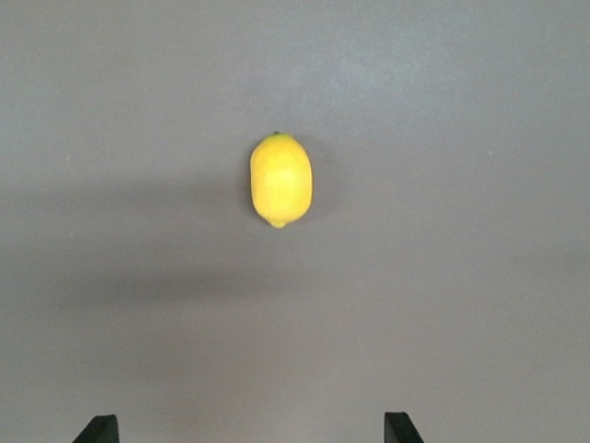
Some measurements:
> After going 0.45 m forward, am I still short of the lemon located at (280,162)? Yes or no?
no
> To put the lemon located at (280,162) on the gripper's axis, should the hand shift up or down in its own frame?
up
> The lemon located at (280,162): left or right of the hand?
right
